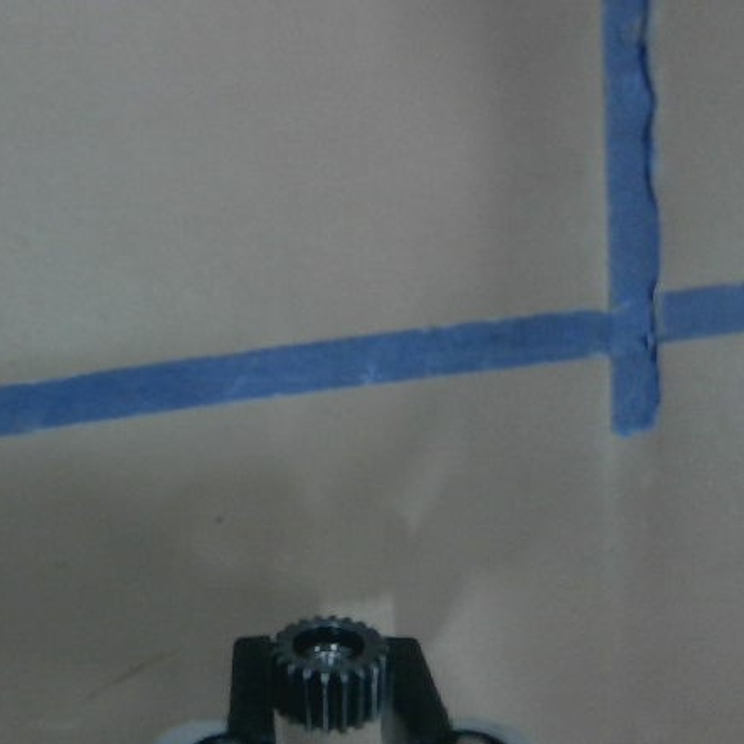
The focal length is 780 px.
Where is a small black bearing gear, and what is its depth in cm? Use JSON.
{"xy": [330, 669], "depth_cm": 13.8}
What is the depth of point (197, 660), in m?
0.17
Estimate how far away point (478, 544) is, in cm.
16.5
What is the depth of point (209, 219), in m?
0.15
